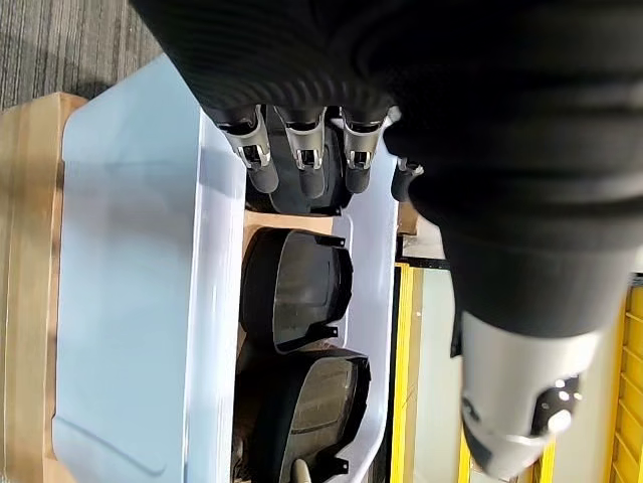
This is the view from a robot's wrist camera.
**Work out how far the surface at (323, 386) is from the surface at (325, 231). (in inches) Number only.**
8.5

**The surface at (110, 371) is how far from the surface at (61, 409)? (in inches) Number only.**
4.5

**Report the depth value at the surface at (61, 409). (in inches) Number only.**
12.9

